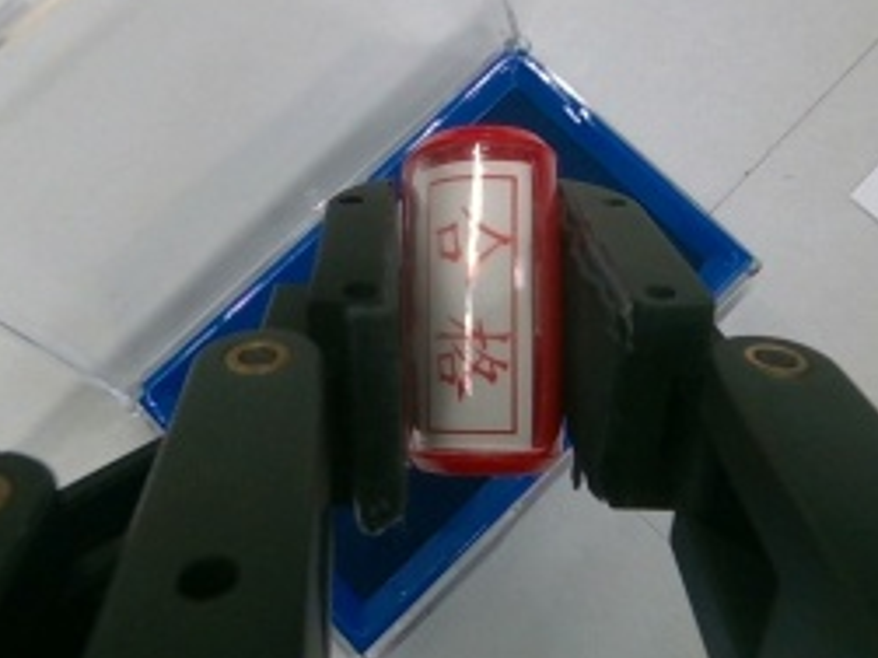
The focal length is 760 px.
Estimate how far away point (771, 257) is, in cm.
20.1
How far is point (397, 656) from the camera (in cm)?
18.5
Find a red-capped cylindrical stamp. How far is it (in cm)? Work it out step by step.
Location: (480, 267)
Opposite edges: (478, 127), (484, 470)
Span in pixels = √((484 - 478)² + (470 - 127)²) = 343 px
Physical span ≈ 4.7 cm
Distance from the camera = focal length · physical span / span in pixels = 760 · 4.7 / 343 = 10.4 cm
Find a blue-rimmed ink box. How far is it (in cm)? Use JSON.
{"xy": [96, 173], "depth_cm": 21.1}
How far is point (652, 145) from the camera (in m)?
0.208
